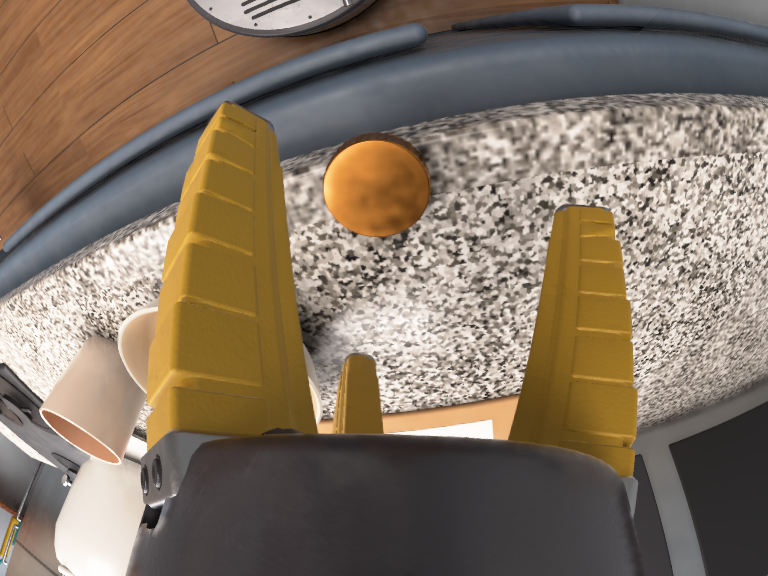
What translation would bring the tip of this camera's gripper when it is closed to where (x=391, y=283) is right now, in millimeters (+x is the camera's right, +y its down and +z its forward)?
(0, 11, 109)

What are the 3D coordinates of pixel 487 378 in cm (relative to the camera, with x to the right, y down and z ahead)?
(9.3, 8.1, 30.9)

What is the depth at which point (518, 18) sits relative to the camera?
0.317m

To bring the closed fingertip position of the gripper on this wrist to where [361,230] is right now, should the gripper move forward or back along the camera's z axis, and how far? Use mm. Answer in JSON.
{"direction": "forward", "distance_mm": 66}

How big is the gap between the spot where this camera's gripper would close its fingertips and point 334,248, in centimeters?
10.0

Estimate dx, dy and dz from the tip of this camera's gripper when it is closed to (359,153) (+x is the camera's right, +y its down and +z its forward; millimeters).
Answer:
(-17, -53, 38)

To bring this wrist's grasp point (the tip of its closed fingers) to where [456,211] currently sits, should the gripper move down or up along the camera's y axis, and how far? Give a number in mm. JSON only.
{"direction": "up", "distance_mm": 31}

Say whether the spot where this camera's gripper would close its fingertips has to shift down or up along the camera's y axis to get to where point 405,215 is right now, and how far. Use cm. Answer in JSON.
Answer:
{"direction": "up", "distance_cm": 2.5}

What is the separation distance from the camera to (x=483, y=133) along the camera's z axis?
17.6cm

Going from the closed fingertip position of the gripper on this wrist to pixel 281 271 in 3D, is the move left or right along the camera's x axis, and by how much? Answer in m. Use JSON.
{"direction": "left", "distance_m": 0.025}

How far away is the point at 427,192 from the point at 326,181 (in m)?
0.053

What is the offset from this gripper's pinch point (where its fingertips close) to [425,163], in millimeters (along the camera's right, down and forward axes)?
(17, -52, 49)

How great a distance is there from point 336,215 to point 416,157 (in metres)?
0.054

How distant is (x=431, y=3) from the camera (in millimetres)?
790

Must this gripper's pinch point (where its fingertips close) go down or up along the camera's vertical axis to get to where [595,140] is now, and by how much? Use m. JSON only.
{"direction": "up", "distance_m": 0.070}

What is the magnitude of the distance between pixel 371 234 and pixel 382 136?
5.6 cm

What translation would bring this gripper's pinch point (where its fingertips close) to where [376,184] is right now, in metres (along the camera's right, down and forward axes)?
(-0.009, -0.040, 0.048)

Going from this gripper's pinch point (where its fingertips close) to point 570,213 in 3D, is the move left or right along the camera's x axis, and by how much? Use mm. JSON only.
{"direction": "right", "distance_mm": 58}

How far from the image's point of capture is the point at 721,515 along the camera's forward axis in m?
0.238

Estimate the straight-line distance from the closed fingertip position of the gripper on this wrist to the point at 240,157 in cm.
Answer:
7.1
